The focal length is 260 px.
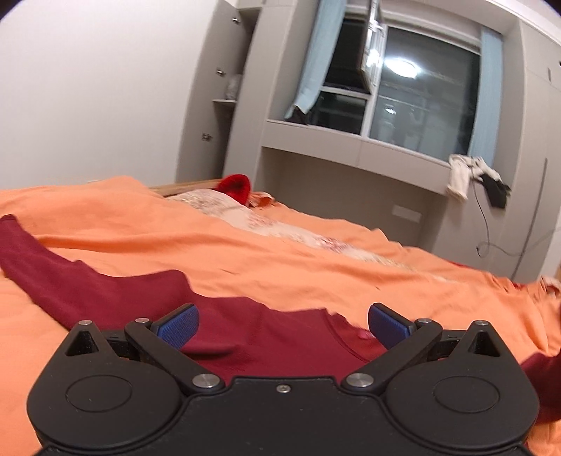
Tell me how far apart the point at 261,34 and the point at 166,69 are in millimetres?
837

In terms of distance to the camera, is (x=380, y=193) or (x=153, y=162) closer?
(x=153, y=162)

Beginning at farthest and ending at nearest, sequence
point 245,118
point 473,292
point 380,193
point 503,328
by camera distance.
point 380,193, point 245,118, point 473,292, point 503,328

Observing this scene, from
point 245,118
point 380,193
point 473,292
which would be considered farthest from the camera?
point 380,193

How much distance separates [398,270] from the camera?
2.018ft

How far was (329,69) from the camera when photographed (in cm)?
217.7

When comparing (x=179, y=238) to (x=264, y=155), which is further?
(x=264, y=155)

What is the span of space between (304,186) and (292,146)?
2.083 feet

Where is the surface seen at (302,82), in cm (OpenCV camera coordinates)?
(14.6, -144.1, 204.9)

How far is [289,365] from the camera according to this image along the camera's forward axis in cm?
27.1

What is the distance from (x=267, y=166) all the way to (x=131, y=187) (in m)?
1.511

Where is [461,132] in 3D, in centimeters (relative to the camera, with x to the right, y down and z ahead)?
(180.5, -113.8, 207.9)

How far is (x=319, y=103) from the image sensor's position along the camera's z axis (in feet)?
7.769

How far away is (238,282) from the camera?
456mm

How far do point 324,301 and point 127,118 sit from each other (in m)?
1.639

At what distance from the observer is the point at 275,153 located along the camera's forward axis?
7.046ft

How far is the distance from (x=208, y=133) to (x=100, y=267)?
6.629ft

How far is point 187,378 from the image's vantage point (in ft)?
0.206

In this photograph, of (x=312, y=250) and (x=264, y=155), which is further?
(x=264, y=155)

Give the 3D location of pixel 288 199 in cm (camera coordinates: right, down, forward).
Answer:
(2.1, -42.0, 251.4)

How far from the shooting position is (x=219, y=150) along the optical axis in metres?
2.287

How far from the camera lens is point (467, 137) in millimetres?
2070

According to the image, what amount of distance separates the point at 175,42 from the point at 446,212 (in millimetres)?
2264
